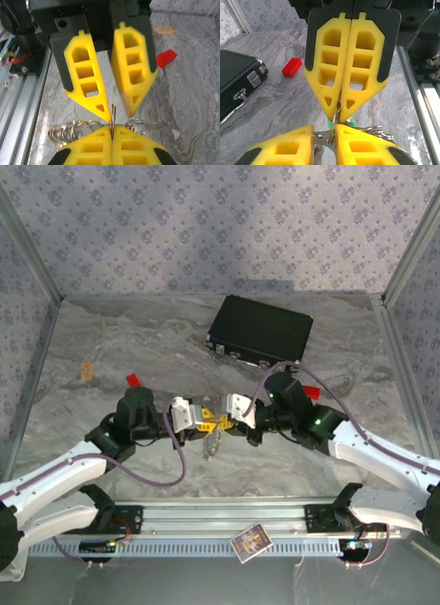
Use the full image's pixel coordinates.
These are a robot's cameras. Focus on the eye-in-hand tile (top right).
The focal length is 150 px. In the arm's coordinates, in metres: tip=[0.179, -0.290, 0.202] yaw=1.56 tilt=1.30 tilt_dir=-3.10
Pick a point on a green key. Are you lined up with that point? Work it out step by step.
Green key: at (349, 121)
Where the gripper would land, going straight down: (325, 137)
Gap right in the image ≈ 0.017 m
Gap up in the image ≈ 0.009 m
Image right, in the arm's axes = (cos(yaw), sin(yaw)) = (cos(1.56), sin(1.56)) = (0.011, 1.000)
Image up, in the arm's axes = (-sin(yaw), cos(yaw)) = (-1.000, 0.011)
Move = gap right × image right + gap up × image up = 0.017 × (0.011, 1.000) + 0.009 × (-1.000, 0.011) = (-0.009, 0.017) m
Target = tip + move = (0.179, -0.290) + (-0.009, 0.017) = (0.170, -0.273) m
Length of the move = √((-0.009)² + 0.017²) = 0.019 m
Lined up (within 0.02 m)? 0.019 < 0.02, so yes
